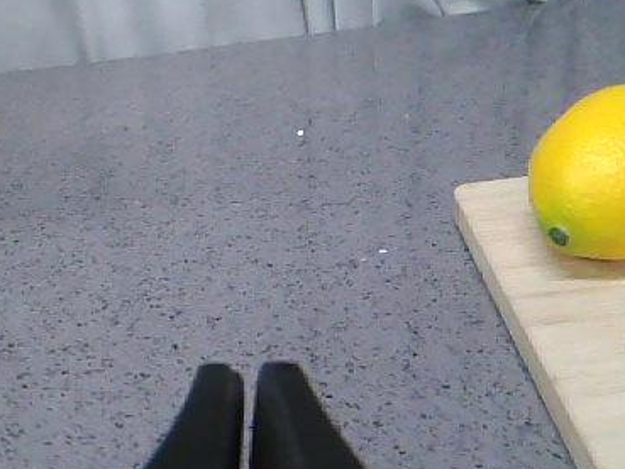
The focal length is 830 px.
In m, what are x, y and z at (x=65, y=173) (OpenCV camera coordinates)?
(-0.162, -0.040, 0.537)

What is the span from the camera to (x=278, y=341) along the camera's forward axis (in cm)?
37.2

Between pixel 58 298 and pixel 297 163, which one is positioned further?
pixel 297 163

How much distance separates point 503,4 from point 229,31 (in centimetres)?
23.9

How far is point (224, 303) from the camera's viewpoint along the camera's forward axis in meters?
0.399

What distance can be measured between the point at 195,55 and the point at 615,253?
17.89 inches

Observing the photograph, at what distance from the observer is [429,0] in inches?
28.64

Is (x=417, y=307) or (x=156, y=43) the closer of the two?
(x=417, y=307)

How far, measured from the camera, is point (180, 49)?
73.0cm

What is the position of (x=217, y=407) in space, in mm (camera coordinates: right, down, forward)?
(-11, 20, 98)

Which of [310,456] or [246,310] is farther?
[246,310]

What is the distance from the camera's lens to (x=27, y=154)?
0.568 metres

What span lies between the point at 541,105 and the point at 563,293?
0.232m

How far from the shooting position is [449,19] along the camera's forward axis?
0.717 metres

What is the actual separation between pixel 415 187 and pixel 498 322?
0.419 ft

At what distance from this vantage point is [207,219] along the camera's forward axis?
469 mm

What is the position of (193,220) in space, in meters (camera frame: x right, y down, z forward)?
(-0.067, -0.008, 0.468)

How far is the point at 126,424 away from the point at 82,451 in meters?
0.020

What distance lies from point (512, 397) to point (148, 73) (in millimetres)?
454

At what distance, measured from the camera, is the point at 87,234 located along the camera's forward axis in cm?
46.6

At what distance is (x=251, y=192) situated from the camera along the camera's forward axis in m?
0.491

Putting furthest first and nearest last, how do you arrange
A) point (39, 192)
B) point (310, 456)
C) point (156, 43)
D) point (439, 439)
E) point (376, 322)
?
point (156, 43), point (39, 192), point (376, 322), point (439, 439), point (310, 456)

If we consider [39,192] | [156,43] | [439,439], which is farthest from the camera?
[156,43]
